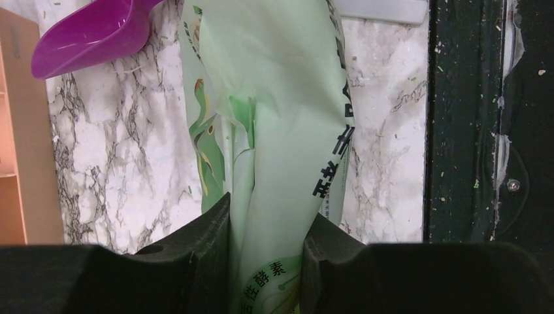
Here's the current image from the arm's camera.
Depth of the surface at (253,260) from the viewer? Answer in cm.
~9.2 centimetres
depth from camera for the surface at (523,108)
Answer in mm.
~266 millimetres
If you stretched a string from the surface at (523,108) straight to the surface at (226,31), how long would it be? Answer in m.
~0.301 metres
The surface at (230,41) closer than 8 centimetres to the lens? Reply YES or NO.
NO
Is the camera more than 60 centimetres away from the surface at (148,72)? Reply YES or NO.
NO
